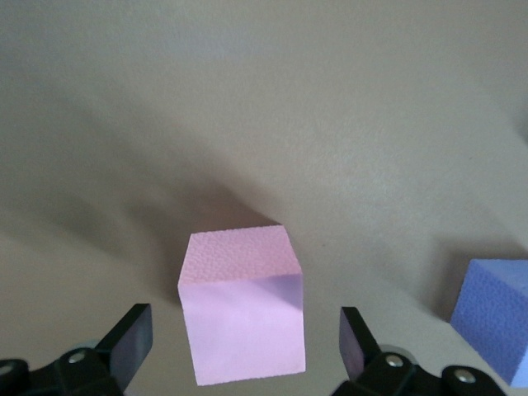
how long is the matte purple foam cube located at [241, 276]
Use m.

Estimated 0.081 metres.

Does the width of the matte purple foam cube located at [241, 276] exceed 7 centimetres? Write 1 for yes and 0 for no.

0

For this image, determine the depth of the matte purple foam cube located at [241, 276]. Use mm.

The camera is 143 millimetres from the matte purple foam cube located at [241, 276].

